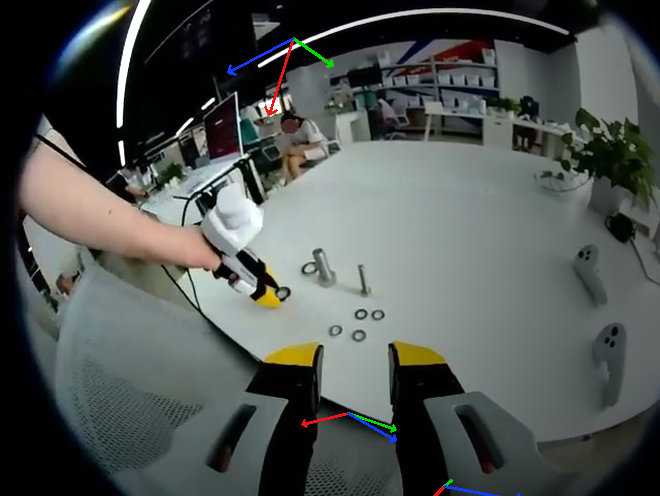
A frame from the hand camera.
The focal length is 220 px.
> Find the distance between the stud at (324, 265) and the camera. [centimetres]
35.4
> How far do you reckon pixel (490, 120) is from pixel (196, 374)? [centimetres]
316.5
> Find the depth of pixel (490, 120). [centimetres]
191.0
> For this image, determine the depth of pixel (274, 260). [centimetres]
46.4
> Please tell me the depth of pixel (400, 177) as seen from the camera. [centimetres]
68.4
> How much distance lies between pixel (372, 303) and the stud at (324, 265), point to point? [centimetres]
9.7
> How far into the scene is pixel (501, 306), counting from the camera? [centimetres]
26.2
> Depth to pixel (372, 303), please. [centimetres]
32.9
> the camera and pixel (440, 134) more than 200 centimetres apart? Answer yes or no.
Yes
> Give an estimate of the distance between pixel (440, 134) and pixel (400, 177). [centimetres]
471.9
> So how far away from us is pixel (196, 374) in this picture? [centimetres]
25.4
